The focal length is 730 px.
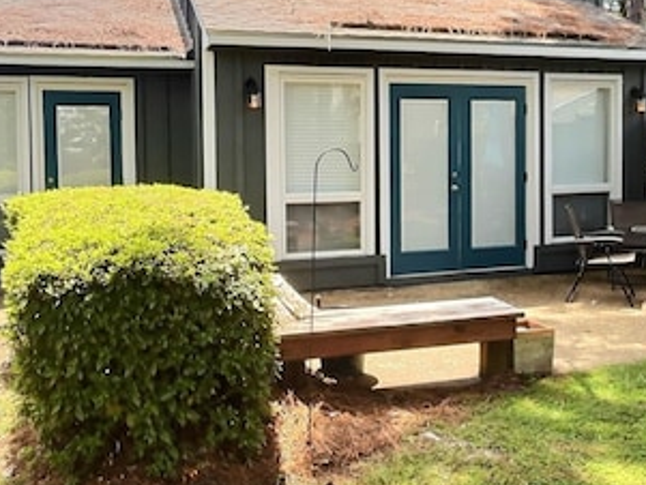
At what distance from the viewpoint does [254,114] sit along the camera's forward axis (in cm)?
711

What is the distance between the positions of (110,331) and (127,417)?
36 centimetres

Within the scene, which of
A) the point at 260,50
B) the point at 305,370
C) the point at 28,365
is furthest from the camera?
the point at 260,50

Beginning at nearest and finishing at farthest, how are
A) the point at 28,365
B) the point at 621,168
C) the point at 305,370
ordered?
the point at 28,365 → the point at 305,370 → the point at 621,168

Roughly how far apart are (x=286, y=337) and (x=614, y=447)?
175cm

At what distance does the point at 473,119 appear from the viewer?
777 cm

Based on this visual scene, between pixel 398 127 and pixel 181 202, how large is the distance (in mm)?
3840

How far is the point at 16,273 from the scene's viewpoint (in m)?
3.17

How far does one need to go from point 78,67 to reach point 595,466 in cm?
650

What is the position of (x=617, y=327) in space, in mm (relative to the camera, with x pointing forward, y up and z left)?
(5916, -683, -2420)

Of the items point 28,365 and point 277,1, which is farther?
point 277,1

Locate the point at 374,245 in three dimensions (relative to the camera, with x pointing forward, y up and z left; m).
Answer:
(7.63, -0.01, -0.55)

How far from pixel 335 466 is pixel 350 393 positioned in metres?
0.90

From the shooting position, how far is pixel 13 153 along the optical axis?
7775 mm

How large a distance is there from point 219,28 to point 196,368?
4.33 metres

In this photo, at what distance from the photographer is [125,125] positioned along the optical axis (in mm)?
8012

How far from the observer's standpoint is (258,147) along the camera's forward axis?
282 inches

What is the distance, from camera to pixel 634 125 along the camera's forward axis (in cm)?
825

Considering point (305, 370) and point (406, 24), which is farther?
point (406, 24)

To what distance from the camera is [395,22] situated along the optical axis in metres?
7.33

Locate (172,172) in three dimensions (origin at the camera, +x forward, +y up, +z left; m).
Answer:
(8.25, 0.81, 1.67)

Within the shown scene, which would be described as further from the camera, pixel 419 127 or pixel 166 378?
pixel 419 127

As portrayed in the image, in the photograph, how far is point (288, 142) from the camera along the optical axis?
7.32 metres
